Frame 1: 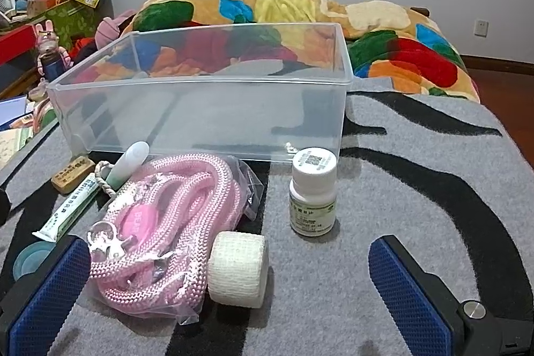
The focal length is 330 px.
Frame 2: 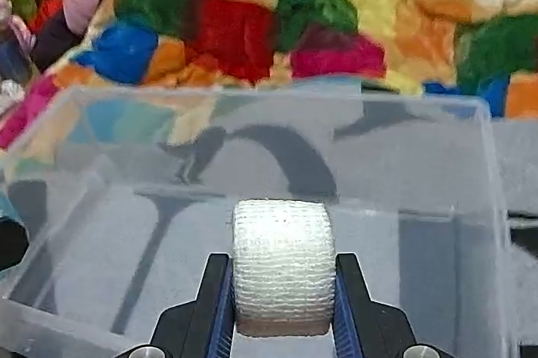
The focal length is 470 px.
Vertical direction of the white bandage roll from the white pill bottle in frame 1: down
